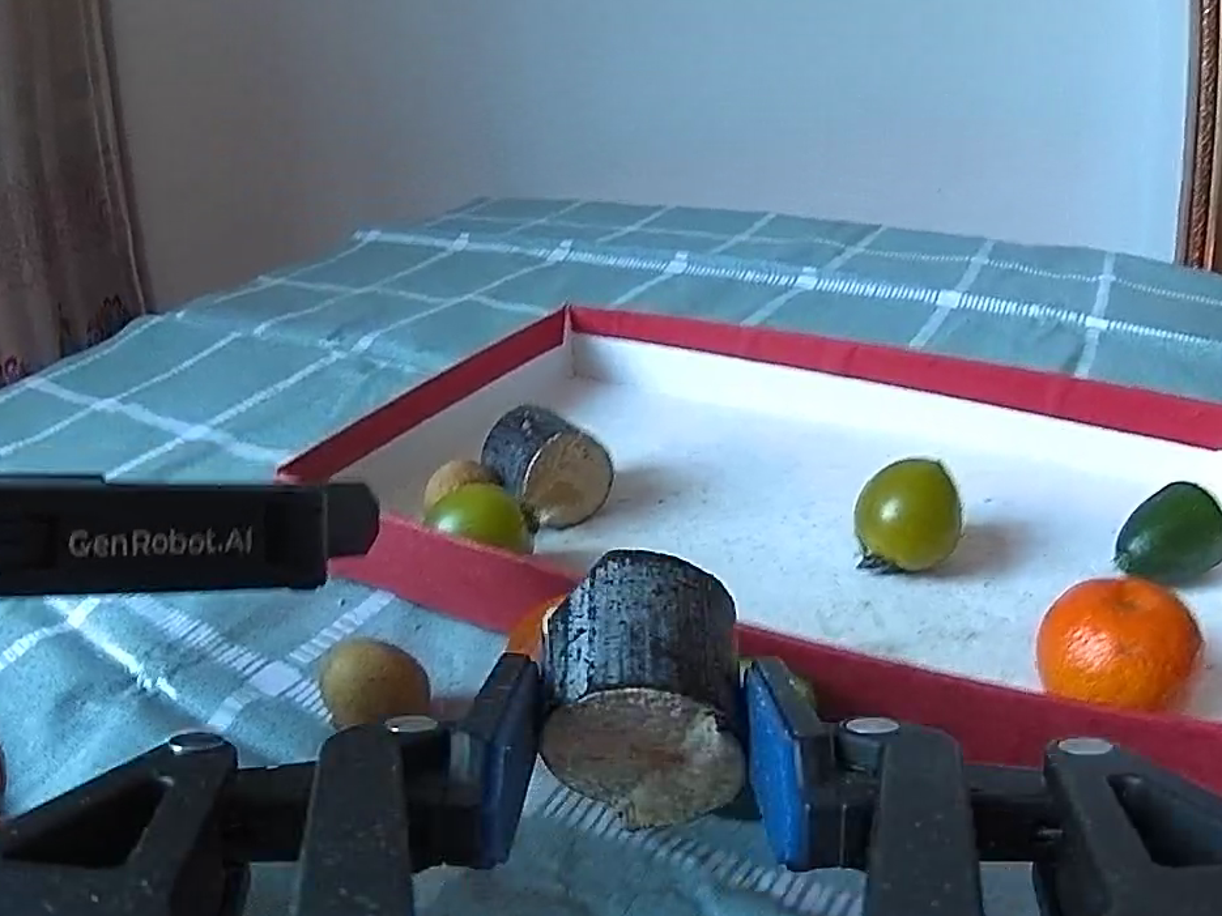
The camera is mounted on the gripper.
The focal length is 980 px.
Of the green avocado-like fruit @ <1175, 539> and the orange @ <1118, 638>, nearest the camera position is the orange.
In this photo, of the small brown round fruit @ <370, 680> and the green tomato @ <907, 514>, the more distant one is the green tomato.
The physical width of the green tomato @ <907, 514> comes out to 1.3 inches.
